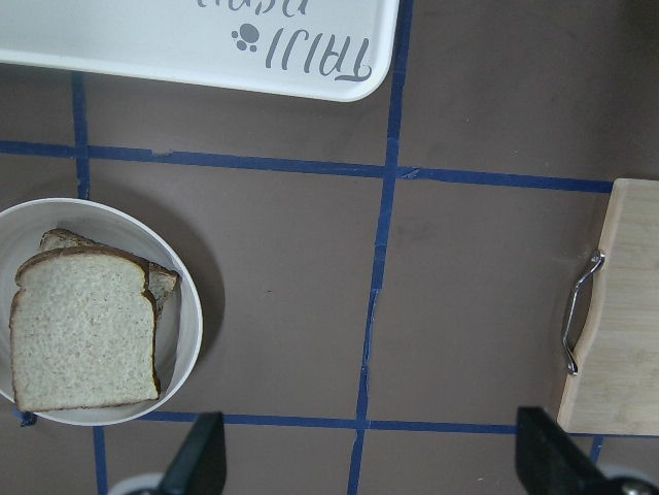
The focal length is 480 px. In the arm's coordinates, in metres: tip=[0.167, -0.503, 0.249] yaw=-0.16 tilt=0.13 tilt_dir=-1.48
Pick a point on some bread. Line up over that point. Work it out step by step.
Bread: pixel (83, 304)
Going straight down, the gripper lands at: (336, 252)
Error right in the image ≈ -0.194 m
Error up in the image ≈ -0.026 m
Image right, in the arm's axes = (cos(yaw), sin(yaw)) = (cos(-0.16), sin(-0.16)) = (0.987, -0.159)
Image up, in the arm's axes = (-sin(yaw), cos(yaw)) = (0.159, 0.987)
Move = error right * image right + error up * image up = -0.194 * (0.987, -0.159) + (-0.026) * (0.159, 0.987) = (-0.196, 0.005) m
New position = tip + move = (0.167, -0.503) + (-0.196, 0.005) = (-0.029, -0.498) m
Length of the move = sqrt((-0.196)^2 + 0.005^2) = 0.196 m
Lined up before the move (within 0.02 m)? 0.196 >= 0.02, so no
